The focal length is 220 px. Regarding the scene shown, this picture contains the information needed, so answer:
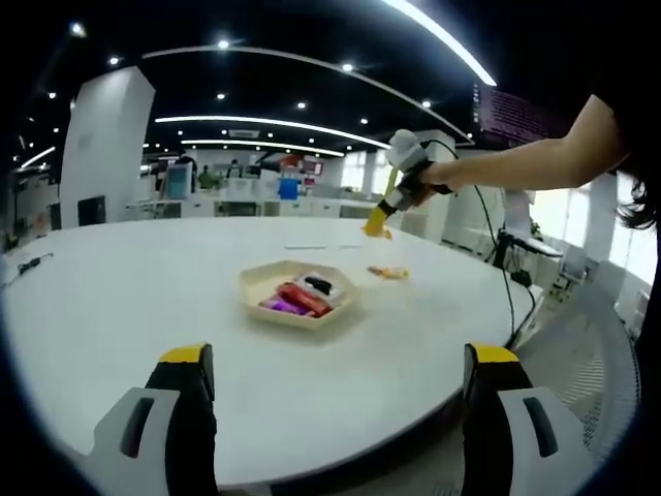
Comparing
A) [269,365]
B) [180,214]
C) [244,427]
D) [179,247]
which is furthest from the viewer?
[180,214]

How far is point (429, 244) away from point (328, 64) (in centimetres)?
255.8

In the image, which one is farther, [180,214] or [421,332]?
[180,214]

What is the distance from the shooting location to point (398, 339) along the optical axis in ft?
0.953

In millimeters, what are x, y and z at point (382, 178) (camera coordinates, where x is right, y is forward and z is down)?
(1121, 5124, -1808)

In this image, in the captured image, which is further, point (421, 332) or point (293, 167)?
point (293, 167)

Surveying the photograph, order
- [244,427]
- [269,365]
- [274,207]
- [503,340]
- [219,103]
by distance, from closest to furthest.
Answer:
[244,427]
[269,365]
[503,340]
[274,207]
[219,103]

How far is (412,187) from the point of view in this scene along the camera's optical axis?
0.364 m

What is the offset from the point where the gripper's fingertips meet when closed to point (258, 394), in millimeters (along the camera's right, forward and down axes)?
(-76, 49, 91)

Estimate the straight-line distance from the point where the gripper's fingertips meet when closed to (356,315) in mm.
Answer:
230

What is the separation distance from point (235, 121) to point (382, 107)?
3.602 m

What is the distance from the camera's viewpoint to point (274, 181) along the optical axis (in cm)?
246.8

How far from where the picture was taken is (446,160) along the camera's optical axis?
372.0cm

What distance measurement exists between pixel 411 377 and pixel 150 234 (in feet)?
3.052

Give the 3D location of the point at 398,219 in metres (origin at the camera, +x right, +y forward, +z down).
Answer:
(0.969, 3.371, -0.506)

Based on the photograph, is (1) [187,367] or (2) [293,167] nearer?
(1) [187,367]

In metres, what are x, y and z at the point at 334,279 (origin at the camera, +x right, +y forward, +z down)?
(-0.006, 0.433, 0.056)

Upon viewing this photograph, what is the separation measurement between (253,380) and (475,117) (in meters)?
1.146

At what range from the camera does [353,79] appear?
259.6 centimetres

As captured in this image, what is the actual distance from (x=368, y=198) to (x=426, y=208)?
1.179 meters

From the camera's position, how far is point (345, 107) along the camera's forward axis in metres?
3.696

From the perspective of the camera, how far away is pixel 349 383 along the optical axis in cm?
20.5

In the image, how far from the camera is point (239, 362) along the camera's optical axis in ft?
0.686

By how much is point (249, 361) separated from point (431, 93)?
3798 millimetres

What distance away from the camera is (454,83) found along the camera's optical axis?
204.5cm

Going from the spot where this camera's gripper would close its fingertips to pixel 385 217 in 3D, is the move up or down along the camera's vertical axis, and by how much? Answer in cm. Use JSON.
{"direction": "up", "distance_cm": 11.5}

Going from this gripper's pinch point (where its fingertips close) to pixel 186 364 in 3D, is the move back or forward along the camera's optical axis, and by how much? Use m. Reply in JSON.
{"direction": "back", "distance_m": 0.053}
